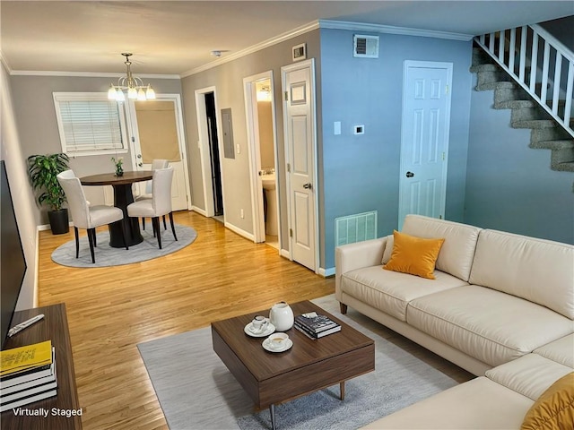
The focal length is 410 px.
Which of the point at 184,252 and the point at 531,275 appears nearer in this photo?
the point at 531,275

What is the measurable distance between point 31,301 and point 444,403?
3.19 metres

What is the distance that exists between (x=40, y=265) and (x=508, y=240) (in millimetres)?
4877

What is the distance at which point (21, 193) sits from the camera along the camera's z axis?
4387mm

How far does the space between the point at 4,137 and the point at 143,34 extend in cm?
154

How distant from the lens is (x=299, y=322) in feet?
7.57

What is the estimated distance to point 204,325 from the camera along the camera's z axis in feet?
10.6

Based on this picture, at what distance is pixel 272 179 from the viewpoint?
17.8 feet

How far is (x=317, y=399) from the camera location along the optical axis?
2.28 m

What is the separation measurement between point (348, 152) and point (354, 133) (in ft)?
0.67

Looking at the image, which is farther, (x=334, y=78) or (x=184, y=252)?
(x=184, y=252)

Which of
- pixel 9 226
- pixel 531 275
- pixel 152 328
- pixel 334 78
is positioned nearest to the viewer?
pixel 9 226

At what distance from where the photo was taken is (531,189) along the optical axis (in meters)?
4.52

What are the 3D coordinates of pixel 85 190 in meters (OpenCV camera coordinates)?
(-3.29, -0.40, 6.65)

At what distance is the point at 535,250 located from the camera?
2434mm

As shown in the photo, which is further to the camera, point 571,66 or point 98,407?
point 571,66

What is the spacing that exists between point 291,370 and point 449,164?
3859 millimetres

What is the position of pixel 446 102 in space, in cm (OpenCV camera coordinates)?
(184, -130, 470)

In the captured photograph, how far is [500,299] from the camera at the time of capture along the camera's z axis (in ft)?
8.02

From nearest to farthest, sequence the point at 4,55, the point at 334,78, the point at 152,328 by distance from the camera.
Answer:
1. the point at 152,328
2. the point at 334,78
3. the point at 4,55

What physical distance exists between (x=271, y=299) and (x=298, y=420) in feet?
5.15

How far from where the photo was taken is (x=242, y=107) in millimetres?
5125

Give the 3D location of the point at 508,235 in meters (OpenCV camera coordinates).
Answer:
(1.44, 0.13, 2.65)
